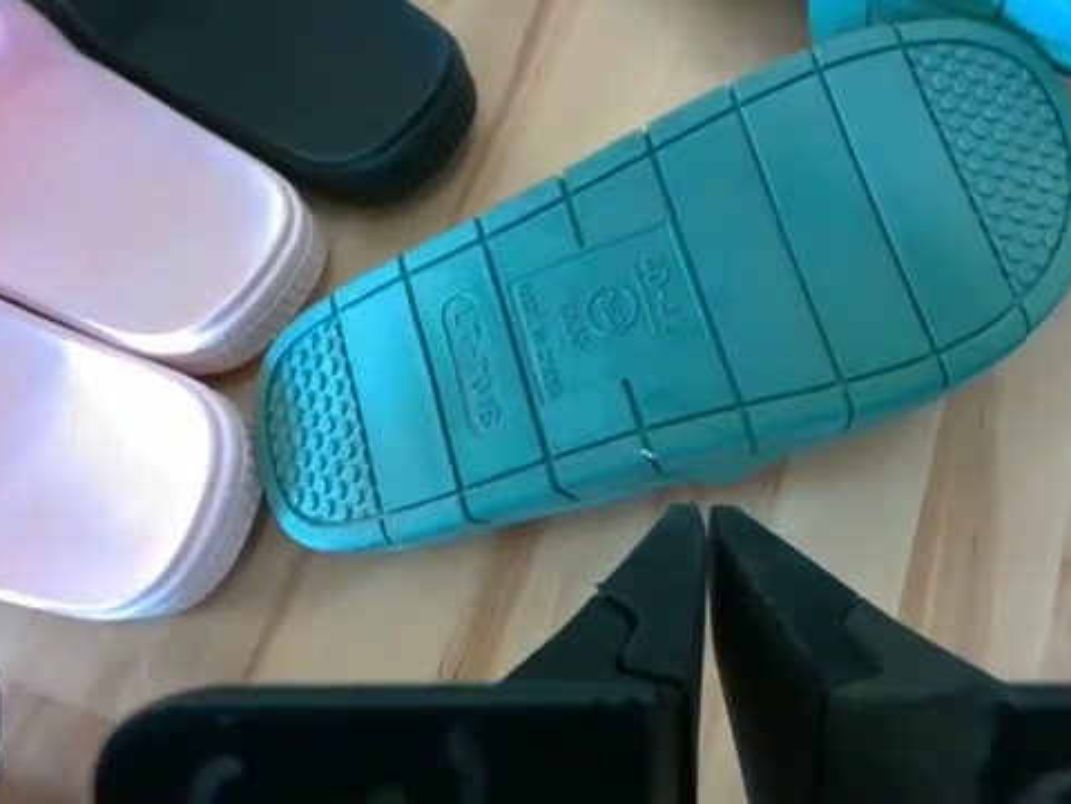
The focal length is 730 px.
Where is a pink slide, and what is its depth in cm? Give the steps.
Position in the image: (85, 456)
Edge pixels: (31, 605), (98, 343)
Size in the image = √((98 - 31)² + (605 - 343)²) = 270 px
Actual size ≈ 7.4 cm
Depth = focal length · actual size / size in the image = 730 · 7.4 / 270 = 20.0 cm
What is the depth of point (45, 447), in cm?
20.5
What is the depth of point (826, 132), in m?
0.185
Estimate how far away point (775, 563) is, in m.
0.083
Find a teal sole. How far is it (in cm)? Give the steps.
Position in the image: (730, 293)
Edge pixels: (606, 148), (742, 471)
Size in the image = √((742 - 606)² + (471 - 148)²) = 350 px
Actual size ≈ 9.0 cm
Depth = focal length · actual size / size in the image = 730 · 9.0 / 350 = 18.8 cm
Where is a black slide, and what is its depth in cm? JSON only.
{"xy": [329, 81], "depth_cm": 23.9}
